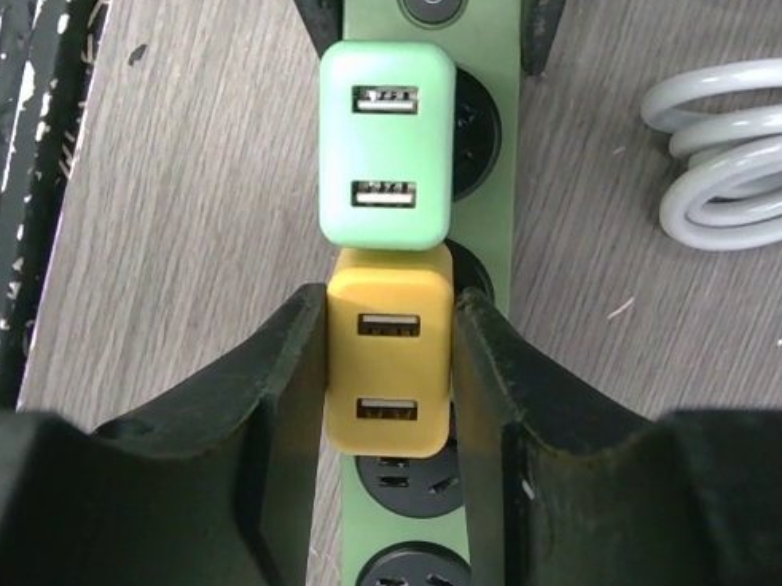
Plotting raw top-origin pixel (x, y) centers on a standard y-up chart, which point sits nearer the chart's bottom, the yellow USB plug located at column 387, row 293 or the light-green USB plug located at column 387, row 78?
the light-green USB plug
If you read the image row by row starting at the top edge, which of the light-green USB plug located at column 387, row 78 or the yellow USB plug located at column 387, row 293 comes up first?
the light-green USB plug
